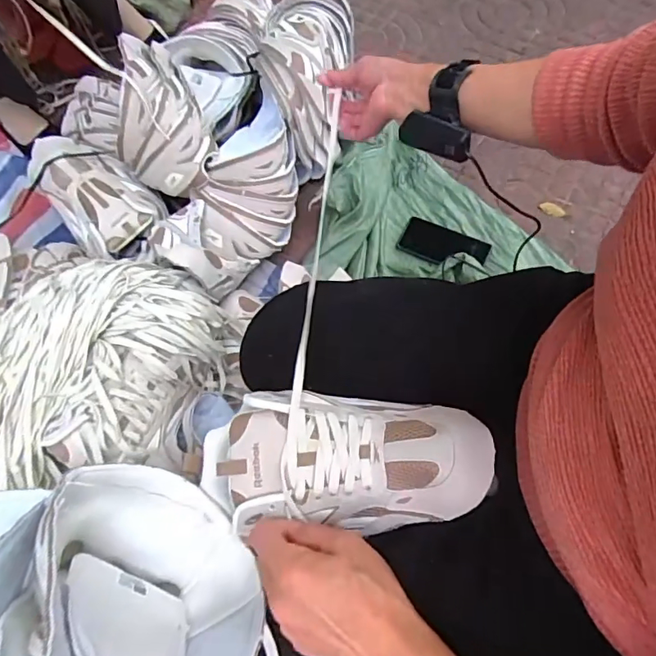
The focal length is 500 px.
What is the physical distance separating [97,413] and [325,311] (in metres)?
0.276

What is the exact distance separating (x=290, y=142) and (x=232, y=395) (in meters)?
0.457

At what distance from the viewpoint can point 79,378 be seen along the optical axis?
1.936 ft

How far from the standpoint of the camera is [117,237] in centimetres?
80.1

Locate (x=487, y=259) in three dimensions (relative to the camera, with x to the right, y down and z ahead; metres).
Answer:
(0.290, -0.124, 0.874)

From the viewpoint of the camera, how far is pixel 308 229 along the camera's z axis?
3.197 feet

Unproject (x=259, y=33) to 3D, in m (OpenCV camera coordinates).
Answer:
(-0.138, -0.599, 0.986)

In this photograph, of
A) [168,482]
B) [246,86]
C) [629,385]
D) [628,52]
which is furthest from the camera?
[246,86]

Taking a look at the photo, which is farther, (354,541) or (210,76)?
(210,76)

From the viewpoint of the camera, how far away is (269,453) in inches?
16.58

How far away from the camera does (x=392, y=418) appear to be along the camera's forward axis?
16.70 inches

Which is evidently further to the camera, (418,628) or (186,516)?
(186,516)

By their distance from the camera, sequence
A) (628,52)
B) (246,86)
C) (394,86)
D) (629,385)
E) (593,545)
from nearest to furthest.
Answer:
(629,385), (593,545), (628,52), (394,86), (246,86)

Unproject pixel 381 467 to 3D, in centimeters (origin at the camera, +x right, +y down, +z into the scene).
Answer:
(4.3, 10.8, 39.8)

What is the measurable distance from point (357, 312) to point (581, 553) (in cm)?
29.9

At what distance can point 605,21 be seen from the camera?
1063 millimetres

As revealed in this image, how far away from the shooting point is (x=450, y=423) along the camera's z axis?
394mm

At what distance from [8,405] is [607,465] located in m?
0.568

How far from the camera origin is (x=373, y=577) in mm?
331

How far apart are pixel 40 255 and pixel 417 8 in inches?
38.98

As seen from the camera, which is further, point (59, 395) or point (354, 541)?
point (59, 395)

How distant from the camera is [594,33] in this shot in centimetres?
105.9

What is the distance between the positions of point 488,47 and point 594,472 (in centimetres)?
107.8
